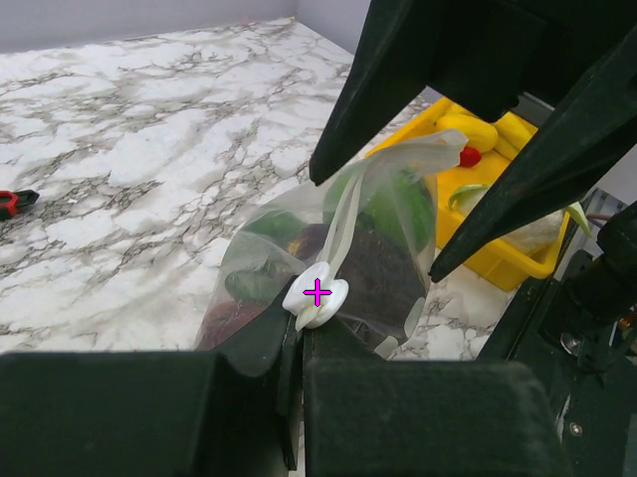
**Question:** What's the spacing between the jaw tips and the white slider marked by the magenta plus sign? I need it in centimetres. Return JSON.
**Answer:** {"estimate_cm": 4.2}

